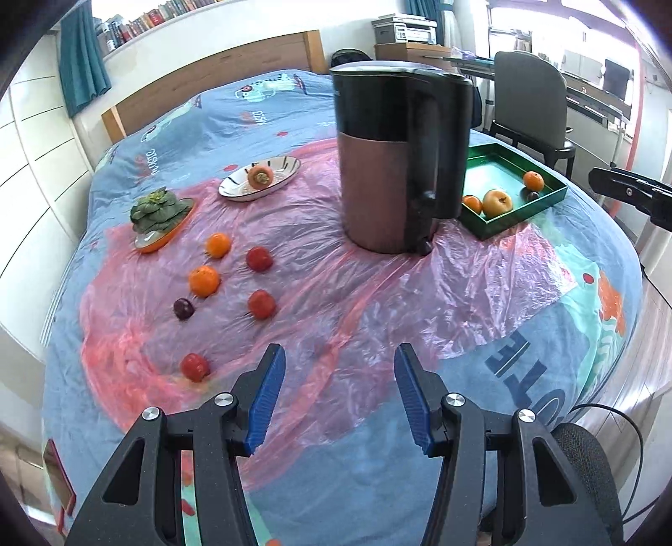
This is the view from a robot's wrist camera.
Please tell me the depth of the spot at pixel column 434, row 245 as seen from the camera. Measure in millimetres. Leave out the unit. 316
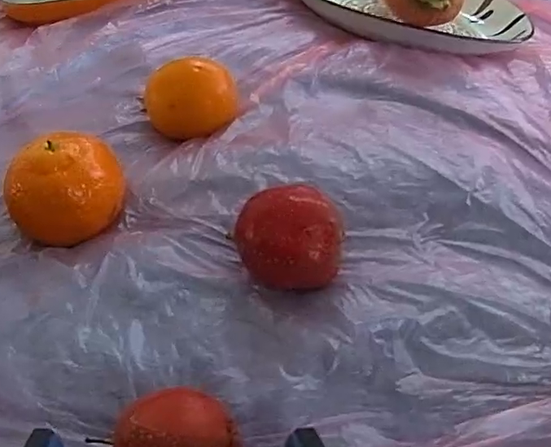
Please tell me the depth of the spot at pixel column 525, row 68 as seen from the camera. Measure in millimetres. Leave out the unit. 280
